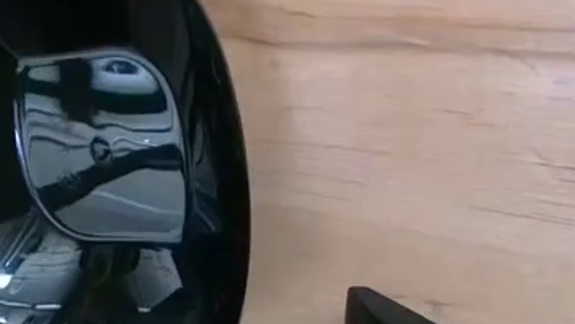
Operator: In gripper coordinates, how is the glossy black mini shaped plate seen at (56, 92) offset from the fingertips?
Robot: left 4.9 centimetres, then up 4.2 centimetres, then forward 2.0 centimetres
